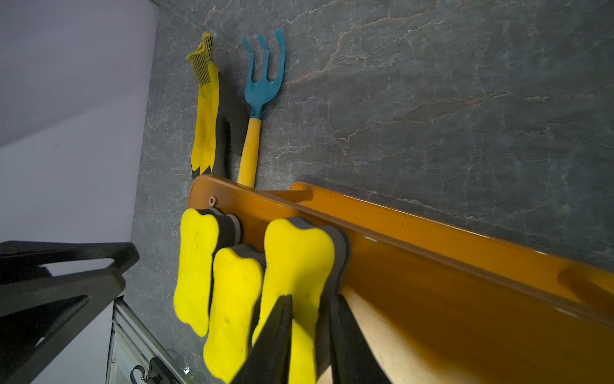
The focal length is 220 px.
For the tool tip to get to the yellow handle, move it 3 inches left, 1 inch up and 10 inches forward.
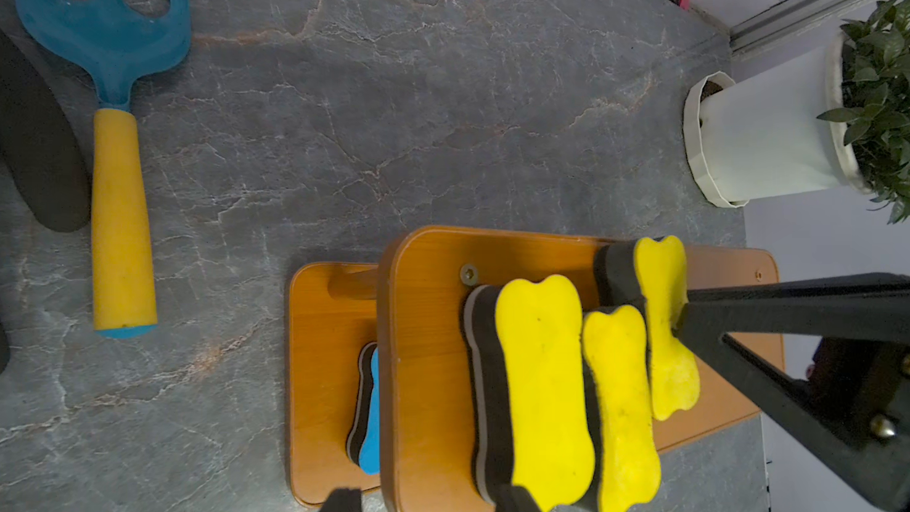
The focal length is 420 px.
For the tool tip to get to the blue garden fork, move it 6 inches left, 4 inches up and 7 inches forward.
